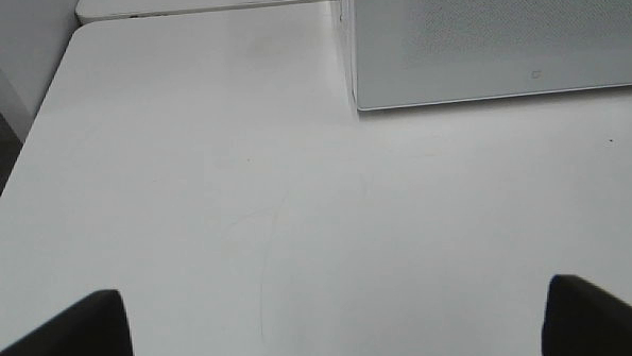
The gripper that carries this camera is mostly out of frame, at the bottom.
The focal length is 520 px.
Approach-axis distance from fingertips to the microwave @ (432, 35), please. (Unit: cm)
38.8
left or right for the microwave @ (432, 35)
right
